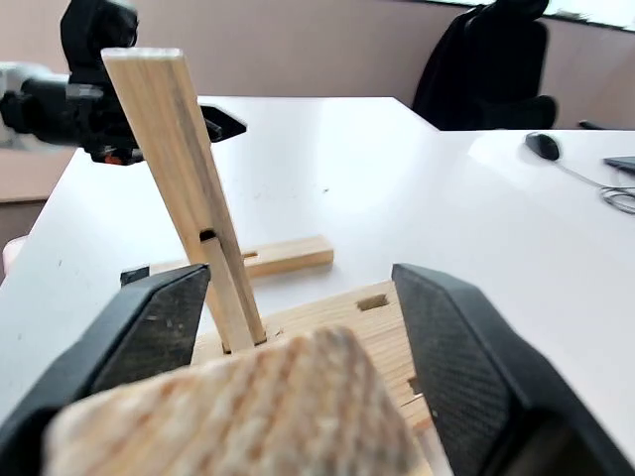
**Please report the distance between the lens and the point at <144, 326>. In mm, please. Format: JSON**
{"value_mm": 69}

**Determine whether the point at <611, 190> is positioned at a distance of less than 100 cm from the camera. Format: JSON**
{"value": true}

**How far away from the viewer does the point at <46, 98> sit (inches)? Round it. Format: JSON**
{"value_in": 9}

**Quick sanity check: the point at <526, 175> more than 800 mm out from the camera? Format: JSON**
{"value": false}

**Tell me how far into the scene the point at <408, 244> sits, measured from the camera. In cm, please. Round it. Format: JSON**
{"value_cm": 42}

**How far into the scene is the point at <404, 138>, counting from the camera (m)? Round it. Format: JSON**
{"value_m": 0.70}

